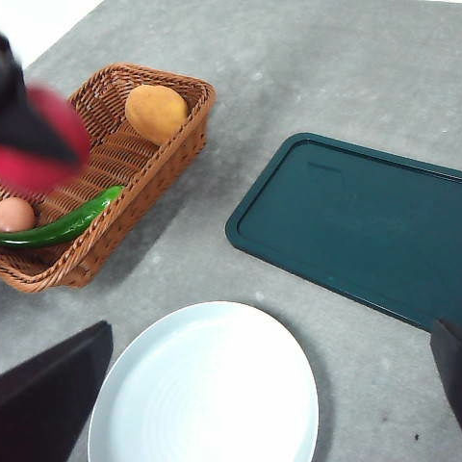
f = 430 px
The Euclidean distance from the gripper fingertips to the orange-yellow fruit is 41.5 cm.
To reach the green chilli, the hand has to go left.
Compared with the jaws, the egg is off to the left.
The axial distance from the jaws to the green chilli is 32.5 cm.
